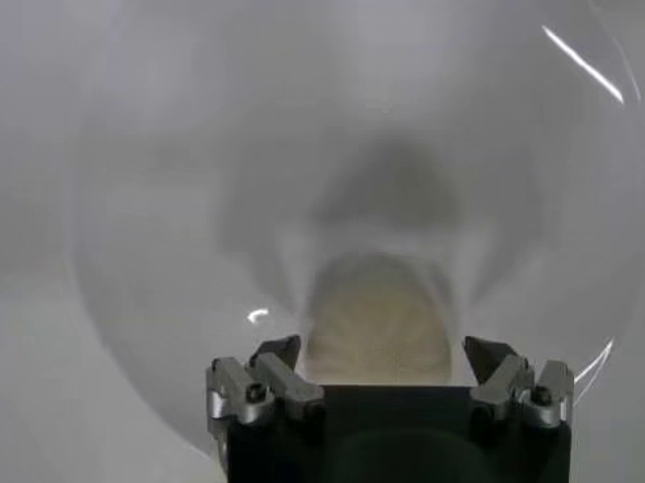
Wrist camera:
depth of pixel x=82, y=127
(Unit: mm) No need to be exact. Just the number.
234
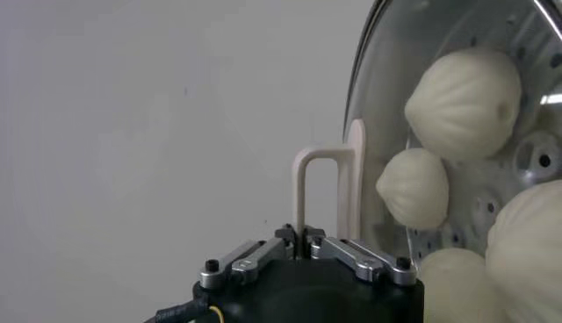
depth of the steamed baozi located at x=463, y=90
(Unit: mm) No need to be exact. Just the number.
167
